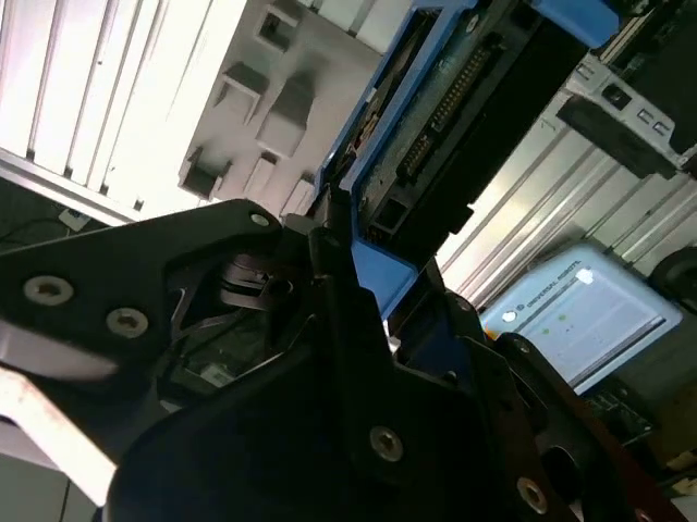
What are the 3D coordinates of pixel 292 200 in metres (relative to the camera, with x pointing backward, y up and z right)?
(-0.480, 0.065, -0.060)

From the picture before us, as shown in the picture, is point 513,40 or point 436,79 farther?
point 436,79

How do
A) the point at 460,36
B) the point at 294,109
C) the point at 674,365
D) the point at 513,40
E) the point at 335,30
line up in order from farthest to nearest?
the point at 674,365
the point at 335,30
the point at 294,109
the point at 460,36
the point at 513,40

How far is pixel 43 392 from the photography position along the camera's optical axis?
2.41 inches

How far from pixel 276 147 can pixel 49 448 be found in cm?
27.2

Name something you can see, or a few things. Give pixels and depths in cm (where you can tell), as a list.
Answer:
- pendant (583, 315): 55.2 cm
- fixture (272, 104)
- disk (457, 109): 11.5 cm

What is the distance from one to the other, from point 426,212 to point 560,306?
488mm

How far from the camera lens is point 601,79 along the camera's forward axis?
26.0 centimetres

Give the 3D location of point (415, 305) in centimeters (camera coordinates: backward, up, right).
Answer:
(-13.4, -1.4, 2.1)

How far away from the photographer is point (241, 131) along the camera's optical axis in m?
0.444

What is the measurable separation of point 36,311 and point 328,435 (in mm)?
47

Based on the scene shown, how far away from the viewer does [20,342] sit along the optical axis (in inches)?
2.34

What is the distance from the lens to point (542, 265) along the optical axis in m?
0.507

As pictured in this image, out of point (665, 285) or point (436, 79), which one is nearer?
point (436, 79)

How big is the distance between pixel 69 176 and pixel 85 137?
0.058m

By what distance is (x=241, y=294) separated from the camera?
0.346 feet

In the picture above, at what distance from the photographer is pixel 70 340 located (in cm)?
6.0

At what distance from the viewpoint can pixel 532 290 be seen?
0.520 meters
